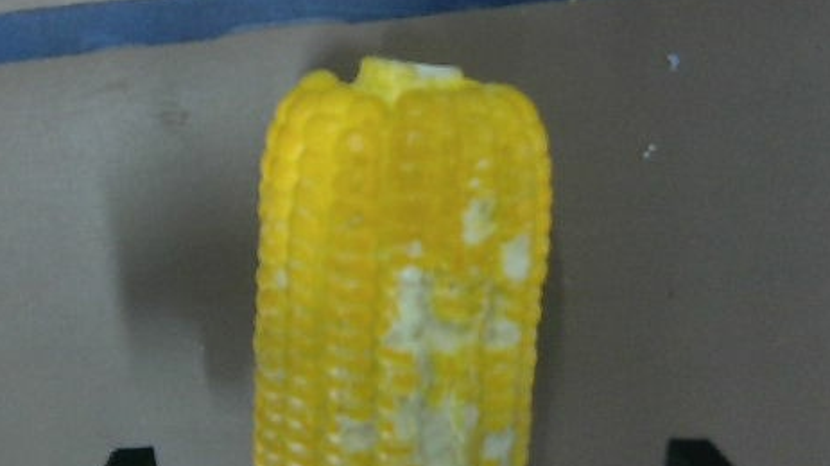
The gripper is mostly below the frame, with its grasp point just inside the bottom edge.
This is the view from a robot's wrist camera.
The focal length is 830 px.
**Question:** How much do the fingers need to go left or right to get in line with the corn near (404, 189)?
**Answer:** 0.2 centimetres left.

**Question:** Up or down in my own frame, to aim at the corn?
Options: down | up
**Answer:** up

